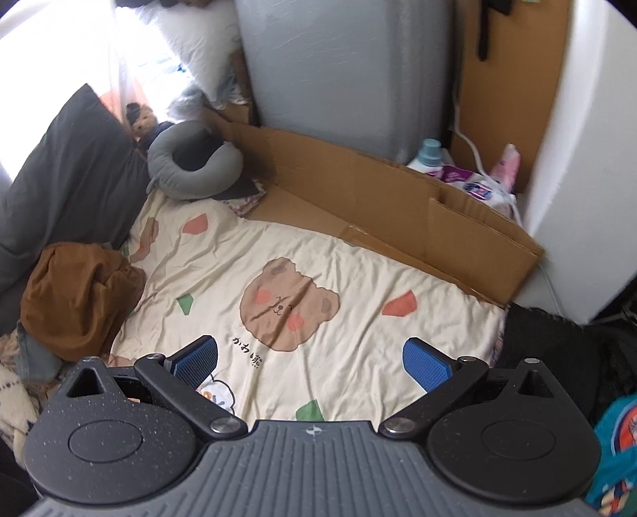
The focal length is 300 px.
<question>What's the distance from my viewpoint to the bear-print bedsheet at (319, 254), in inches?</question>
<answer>28.2 in</answer>
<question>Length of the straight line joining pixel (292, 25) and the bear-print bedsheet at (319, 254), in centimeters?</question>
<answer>55.3 cm</answer>
